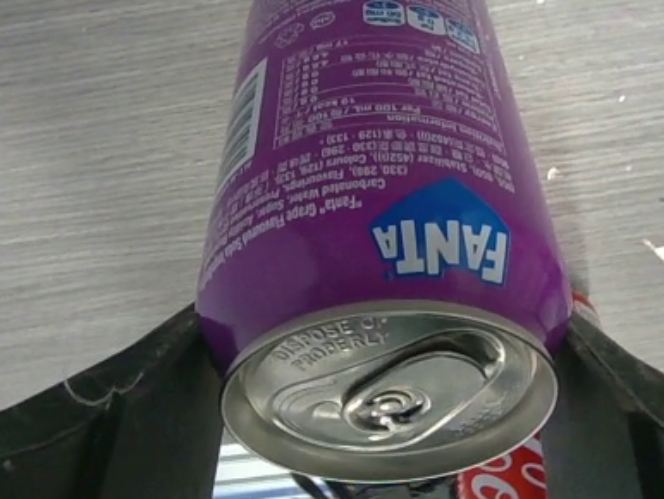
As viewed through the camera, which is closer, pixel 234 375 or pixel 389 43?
pixel 234 375

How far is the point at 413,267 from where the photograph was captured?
3.93 inches

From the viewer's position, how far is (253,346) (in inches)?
4.10

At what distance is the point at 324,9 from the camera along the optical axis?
0.458ft

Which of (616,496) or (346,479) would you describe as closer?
(616,496)

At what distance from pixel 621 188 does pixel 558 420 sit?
0.454 ft

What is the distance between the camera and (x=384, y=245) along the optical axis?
0.102 metres

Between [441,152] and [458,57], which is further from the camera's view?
[458,57]

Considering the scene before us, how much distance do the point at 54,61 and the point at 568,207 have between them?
17.1cm

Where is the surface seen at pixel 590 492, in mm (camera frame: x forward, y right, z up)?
(96, 38, -36)

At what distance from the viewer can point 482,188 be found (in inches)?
4.33

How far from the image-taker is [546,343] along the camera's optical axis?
0.107 m

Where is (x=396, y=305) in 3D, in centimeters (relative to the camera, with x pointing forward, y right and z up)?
(9.7, 0.9, -0.8)

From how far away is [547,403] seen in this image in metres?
0.113

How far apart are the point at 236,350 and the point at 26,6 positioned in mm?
125

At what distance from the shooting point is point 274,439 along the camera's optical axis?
12.1cm

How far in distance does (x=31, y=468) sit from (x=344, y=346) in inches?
1.91
